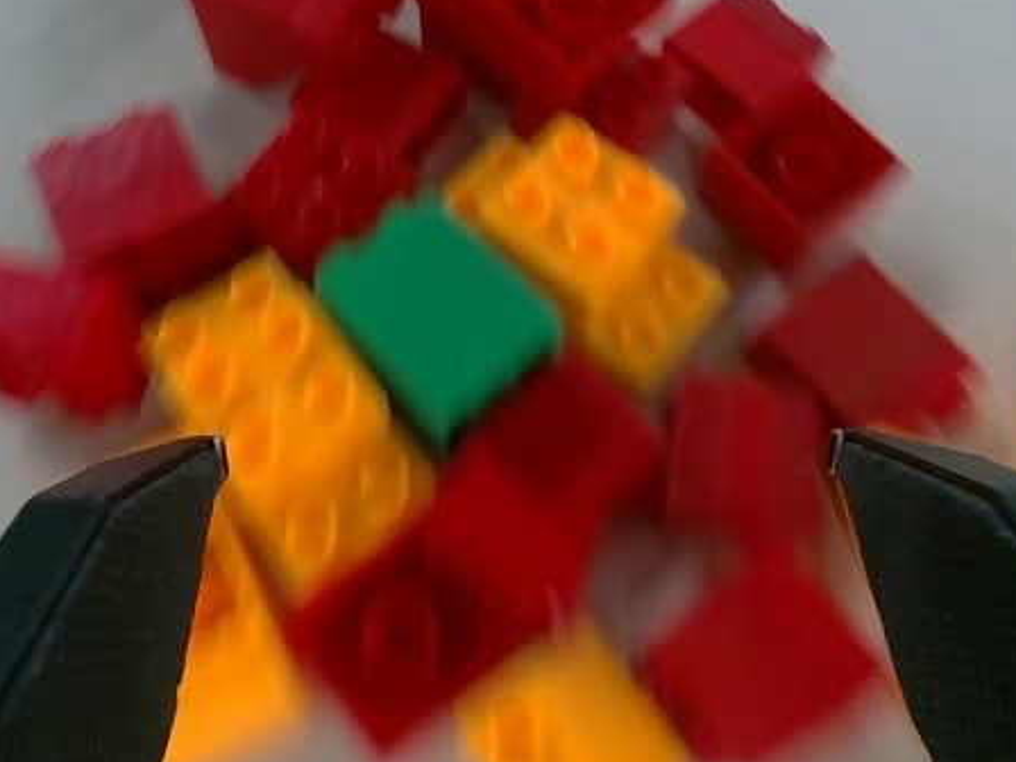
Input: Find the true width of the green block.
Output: Roughly 40 millimetres
